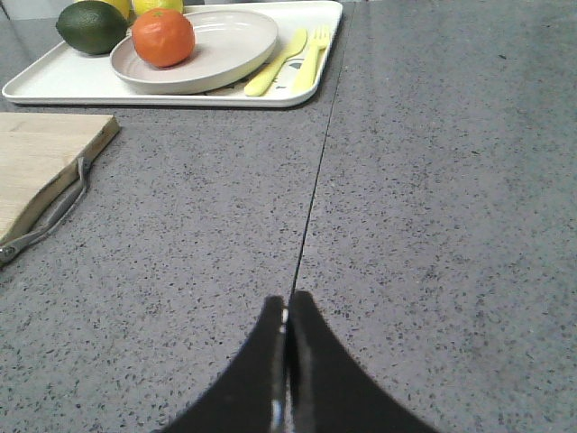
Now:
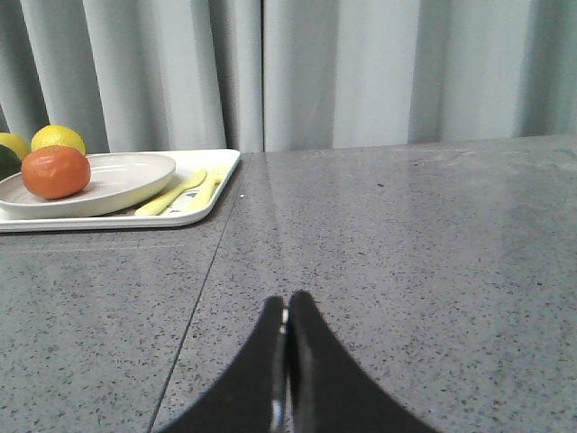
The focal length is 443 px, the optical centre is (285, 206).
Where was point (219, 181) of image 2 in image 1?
[322, 49]
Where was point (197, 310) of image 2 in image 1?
[314, 207]
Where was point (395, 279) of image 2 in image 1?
[509, 187]
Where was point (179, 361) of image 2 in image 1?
[304, 257]
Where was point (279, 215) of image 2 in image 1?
[387, 96]
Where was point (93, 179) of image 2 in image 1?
[195, 41]
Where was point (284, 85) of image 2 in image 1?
out of view
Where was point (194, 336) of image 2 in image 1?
[313, 233]
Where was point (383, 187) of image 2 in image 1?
[506, 59]
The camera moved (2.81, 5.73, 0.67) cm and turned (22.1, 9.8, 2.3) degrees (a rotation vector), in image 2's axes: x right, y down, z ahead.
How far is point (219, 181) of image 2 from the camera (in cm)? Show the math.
In image 1: (322, 49)
Lens distortion: small
With the camera's turn undone = (322, 49) rotated by (-22.1, -9.8, -2.3) degrees = (243, 226)
Shift in y = 226 - 181 = 45 px
Pixels from centre = 226 - 206 = 20 px
Depth = (focal length * move down - pixels from centre * move ahead) / shift = (443 * 5.73 - 20 * 0.67) / 45 = (2538.39 - 13.4) / 45 = 2524.99 / 45 = 56.1 cm
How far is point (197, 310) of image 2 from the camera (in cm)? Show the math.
In image 1: (314, 207)
Lens distortion: small
With the camera's turn undone = (314, 207) rotated by (-22.1, -9.8, -2.3) degrees = (240, 388)
Shift in y = 388 - 310 = 78 px
Pixels from centre = 388 - 206 = 182 px
Depth = (focal length * move down - pixels from centre * move ahead) / shift = (443 * 5.73 - 182 * 0.67) / 78 = (2538.39 - 121.94) / 78 = 2416.45 / 78 = 31.0 cm
